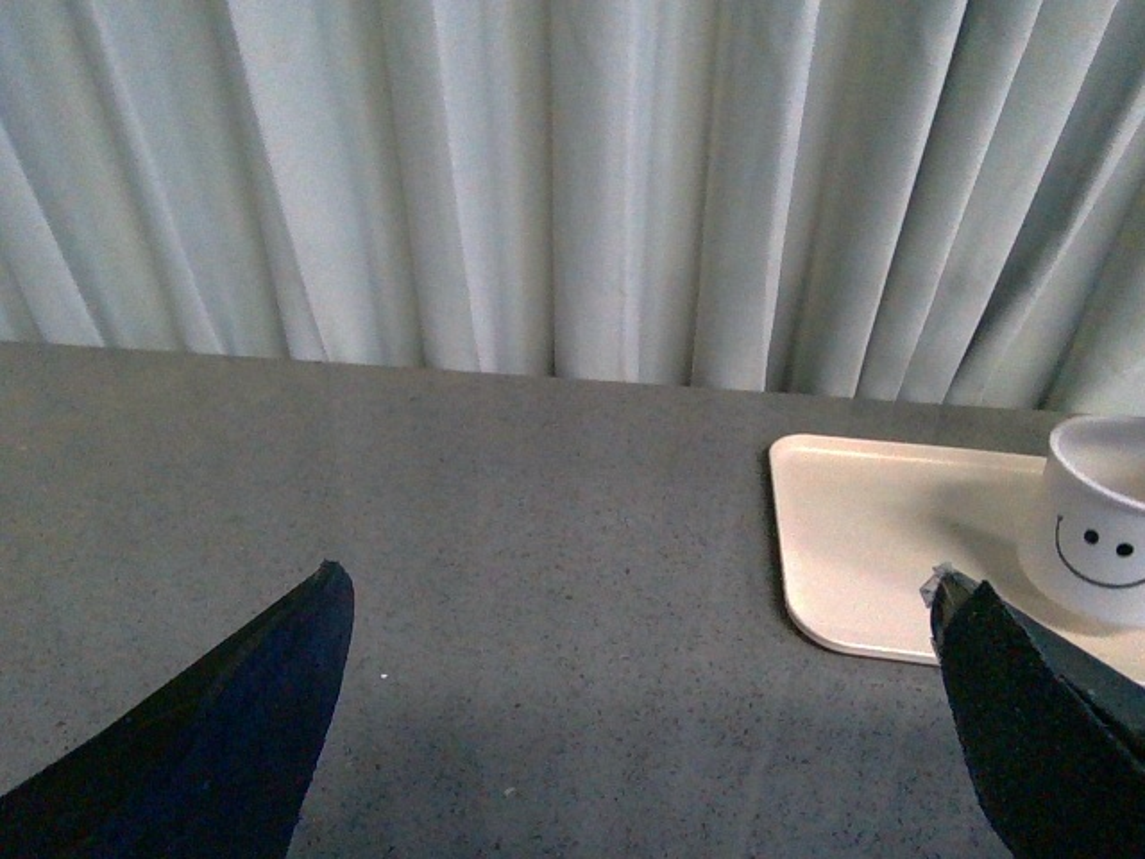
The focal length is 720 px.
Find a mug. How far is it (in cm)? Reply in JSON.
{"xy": [1083, 541], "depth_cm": 37.1}
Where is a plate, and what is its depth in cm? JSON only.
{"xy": [868, 510], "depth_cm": 51.7}
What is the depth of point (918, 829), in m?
0.313
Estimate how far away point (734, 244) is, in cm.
60.0
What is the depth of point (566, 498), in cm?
52.9
